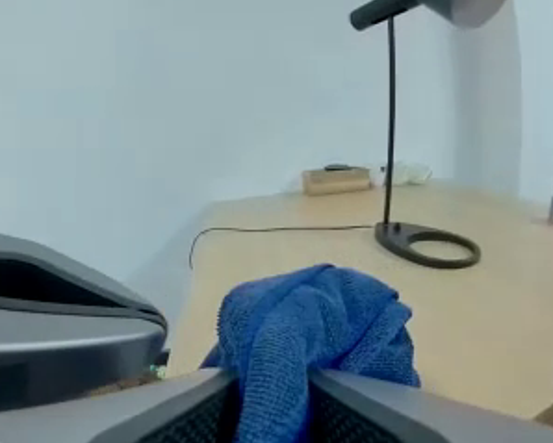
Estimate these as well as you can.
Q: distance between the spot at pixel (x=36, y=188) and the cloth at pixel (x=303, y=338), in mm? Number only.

1250

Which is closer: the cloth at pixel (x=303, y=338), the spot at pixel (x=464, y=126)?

cloth at pixel (x=303, y=338)

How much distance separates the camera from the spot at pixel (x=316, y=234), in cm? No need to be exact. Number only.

60

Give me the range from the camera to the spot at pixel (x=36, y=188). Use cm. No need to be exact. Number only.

90

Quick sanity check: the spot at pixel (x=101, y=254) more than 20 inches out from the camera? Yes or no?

yes

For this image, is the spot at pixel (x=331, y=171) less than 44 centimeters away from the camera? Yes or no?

no

